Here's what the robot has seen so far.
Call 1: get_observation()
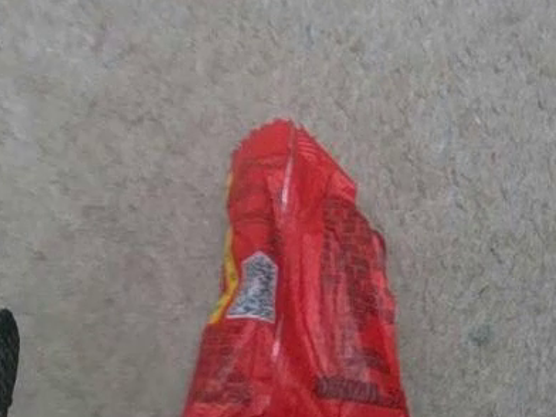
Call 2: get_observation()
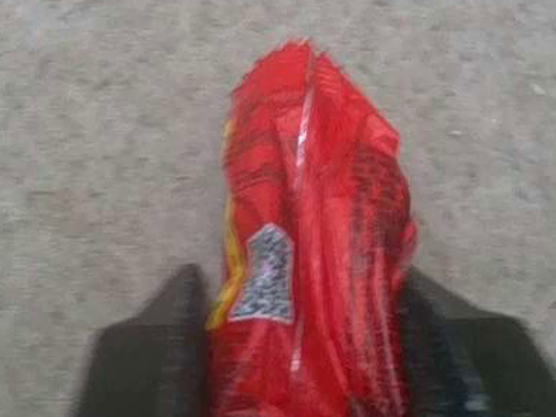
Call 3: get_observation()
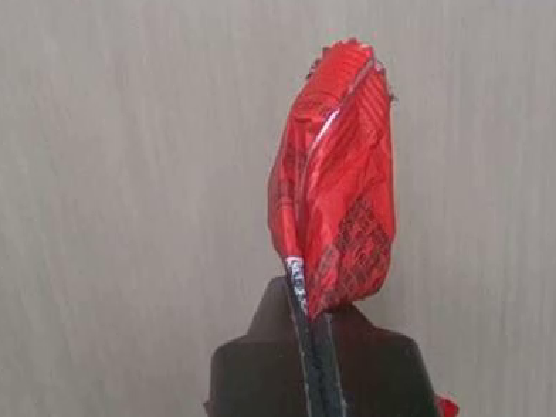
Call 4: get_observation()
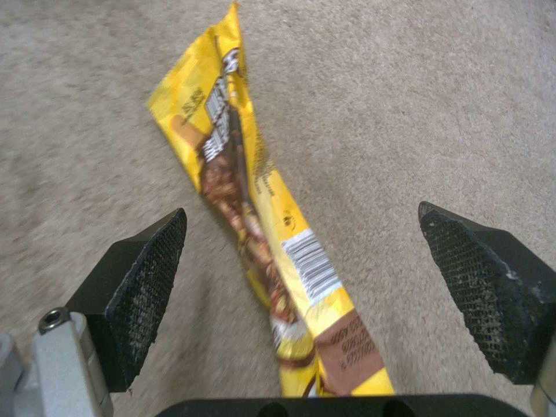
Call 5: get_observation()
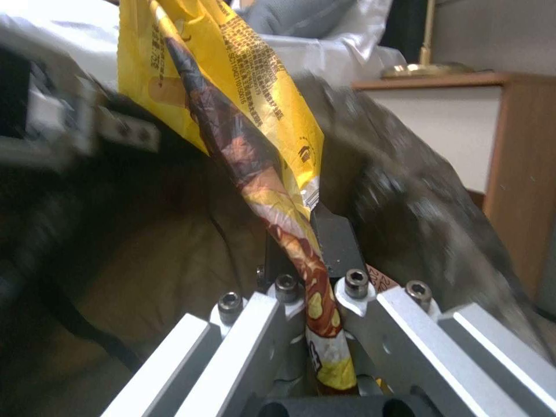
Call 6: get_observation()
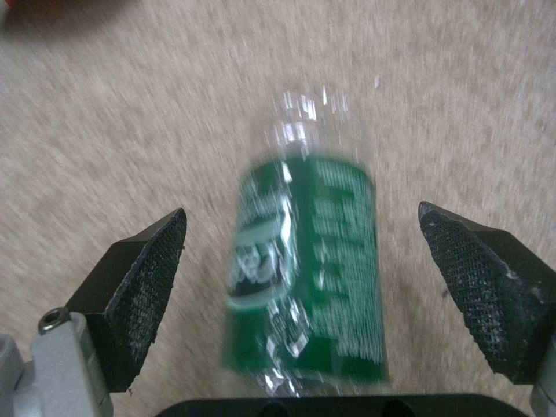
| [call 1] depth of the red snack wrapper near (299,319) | 6 in |
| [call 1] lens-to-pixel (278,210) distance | 7 in |
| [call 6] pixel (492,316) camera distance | 3 in |
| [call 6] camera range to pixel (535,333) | 3 in |
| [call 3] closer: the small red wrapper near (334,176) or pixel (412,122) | The small red wrapper near (334,176) |
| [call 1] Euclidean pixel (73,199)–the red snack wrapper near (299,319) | 3 in |
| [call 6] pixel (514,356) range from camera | 3 in |
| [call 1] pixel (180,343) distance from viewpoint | 7 in |
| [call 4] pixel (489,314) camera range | 3 in |
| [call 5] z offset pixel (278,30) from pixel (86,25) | 10 in |
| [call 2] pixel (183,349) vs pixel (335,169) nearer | Pixel (183,349) |
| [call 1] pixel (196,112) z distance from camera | 8 in |
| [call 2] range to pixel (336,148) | 5 in |
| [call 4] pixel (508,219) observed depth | 11 in |
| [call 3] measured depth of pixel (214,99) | 8 in |
